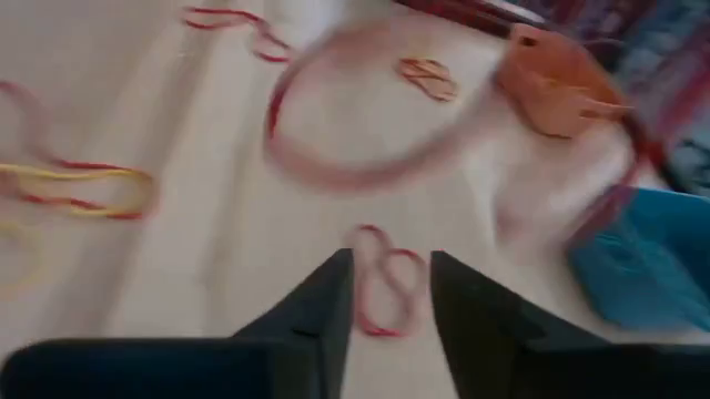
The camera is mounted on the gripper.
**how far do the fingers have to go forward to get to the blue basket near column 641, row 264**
4.4 inches.

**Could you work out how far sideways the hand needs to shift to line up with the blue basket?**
7.0 inches to the right.

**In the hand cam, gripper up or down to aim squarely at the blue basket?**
Down.

